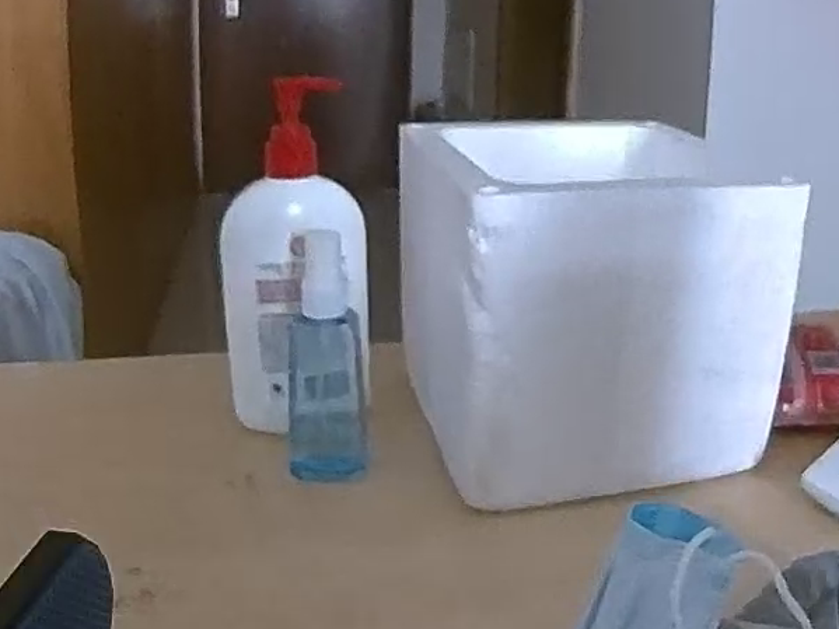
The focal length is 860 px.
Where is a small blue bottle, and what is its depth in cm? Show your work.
Position in the image: (324, 331)
Endpoints: (323, 230), (329, 482)
Span in pixels = √((329 - 323)² + (482 - 230)²) = 252 px
Actual span ≈ 13.1 cm
Depth = focal length × actual span / span in pixels = 860 × 13.1 / 252 = 44.7 cm
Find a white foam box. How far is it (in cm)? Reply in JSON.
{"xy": [595, 300], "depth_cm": 38.5}
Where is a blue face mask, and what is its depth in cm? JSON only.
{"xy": [659, 597], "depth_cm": 25.0}
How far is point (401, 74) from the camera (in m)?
4.062
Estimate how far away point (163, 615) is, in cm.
32.9
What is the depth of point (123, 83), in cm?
206.7
